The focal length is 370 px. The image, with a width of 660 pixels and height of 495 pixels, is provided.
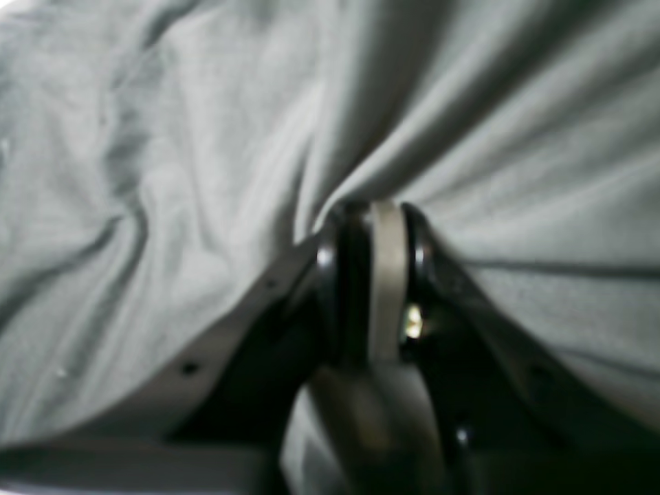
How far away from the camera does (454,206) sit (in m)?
0.11

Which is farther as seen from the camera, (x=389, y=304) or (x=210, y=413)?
(x=389, y=304)

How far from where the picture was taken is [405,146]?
10.9 cm

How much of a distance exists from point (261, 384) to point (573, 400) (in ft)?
0.17

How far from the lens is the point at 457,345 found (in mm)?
74

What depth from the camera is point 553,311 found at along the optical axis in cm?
9.8

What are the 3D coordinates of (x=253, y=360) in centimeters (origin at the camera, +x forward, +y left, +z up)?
(6.9, 1.4, -2.0)

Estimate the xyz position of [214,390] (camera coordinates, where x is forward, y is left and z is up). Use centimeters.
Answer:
(5.8, 1.7, -2.2)

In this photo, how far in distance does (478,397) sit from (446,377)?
0.039 ft

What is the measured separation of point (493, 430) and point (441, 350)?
21 millimetres

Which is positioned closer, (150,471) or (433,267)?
(150,471)

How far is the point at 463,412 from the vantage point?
0.07 m

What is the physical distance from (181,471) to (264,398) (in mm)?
33

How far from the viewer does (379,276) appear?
90 millimetres

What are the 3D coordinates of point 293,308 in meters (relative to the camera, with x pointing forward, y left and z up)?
(0.082, 0.008, -0.013)

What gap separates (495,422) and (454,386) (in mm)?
14

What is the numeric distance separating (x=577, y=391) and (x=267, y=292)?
0.06 metres

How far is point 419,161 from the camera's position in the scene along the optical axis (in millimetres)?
110

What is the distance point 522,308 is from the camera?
10.1 centimetres

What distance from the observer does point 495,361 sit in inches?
2.42
